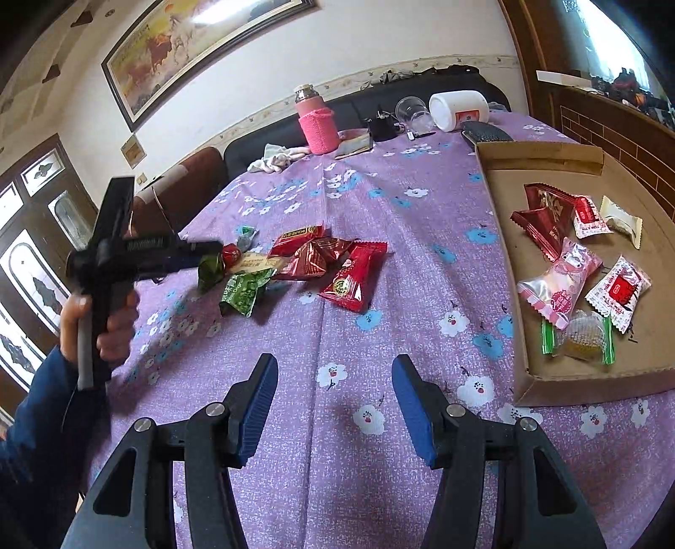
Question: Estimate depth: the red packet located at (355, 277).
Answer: 7.7 in or so.

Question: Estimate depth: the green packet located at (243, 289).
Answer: 8.9 in or so.

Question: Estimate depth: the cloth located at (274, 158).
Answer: 22.5 in or so.

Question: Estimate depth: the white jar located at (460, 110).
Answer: 14.2 in or so.

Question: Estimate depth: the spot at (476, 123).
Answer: 12.3 in or so.

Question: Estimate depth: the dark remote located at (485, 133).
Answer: 10.8 in or so.

